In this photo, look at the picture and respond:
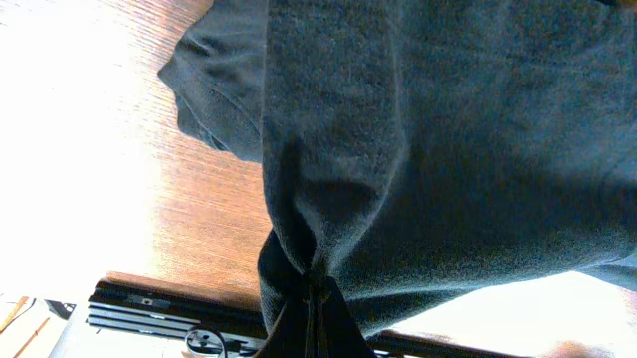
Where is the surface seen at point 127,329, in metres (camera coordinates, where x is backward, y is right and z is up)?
(-0.324, -0.195, -0.152)

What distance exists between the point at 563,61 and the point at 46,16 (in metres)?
0.25

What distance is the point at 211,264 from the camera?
11.13 inches

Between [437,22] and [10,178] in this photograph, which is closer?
[437,22]

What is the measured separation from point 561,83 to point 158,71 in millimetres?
213

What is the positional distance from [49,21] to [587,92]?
275mm

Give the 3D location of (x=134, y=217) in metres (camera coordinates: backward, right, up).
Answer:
(-0.241, -0.139, -0.028)

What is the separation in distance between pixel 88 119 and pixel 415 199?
7.80 inches

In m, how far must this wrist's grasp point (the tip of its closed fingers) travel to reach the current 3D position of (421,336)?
0.36

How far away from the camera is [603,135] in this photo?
0.19 m

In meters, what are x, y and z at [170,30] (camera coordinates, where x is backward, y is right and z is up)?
(-0.152, -0.071, 0.071)

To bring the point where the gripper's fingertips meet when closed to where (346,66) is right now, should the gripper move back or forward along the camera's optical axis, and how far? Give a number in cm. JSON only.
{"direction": "forward", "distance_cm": 5.5}

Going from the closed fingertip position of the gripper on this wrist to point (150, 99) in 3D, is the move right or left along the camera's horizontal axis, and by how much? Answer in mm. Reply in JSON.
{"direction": "left", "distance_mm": 92}

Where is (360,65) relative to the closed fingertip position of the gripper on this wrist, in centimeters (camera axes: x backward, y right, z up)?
(-5.5, 2.0, 8.7)

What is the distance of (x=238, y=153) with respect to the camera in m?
0.18

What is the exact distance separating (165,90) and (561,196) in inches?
10.19

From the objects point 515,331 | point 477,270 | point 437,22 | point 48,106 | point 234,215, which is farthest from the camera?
point 515,331

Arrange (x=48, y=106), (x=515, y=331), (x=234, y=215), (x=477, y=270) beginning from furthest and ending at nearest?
1. (x=515, y=331)
2. (x=234, y=215)
3. (x=477, y=270)
4. (x=48, y=106)

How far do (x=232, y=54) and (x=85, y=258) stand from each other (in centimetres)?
24.0

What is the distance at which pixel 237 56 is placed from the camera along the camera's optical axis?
0.15m

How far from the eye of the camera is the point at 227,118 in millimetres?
168

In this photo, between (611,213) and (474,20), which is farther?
(611,213)

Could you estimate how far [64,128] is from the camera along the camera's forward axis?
188 millimetres

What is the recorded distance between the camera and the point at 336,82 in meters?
0.15

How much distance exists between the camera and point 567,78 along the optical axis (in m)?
0.17

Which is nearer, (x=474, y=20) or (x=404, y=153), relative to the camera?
(x=474, y=20)

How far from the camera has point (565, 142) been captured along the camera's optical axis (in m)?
0.20
